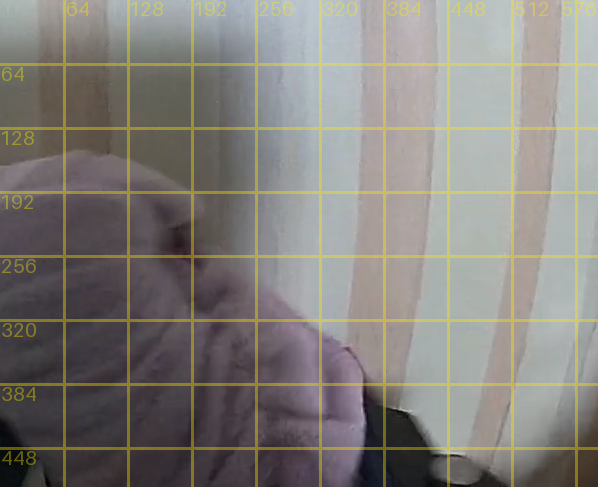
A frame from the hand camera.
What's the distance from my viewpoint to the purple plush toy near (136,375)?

approx. 7 cm

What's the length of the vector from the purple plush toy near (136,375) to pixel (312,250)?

approx. 7 cm

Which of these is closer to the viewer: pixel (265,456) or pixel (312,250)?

pixel (265,456)

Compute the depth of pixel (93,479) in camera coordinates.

approx. 7 cm

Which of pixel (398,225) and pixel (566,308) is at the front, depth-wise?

pixel (398,225)

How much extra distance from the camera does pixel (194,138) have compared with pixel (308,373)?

approx. 3 cm

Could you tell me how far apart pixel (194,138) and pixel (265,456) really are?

approx. 7 cm

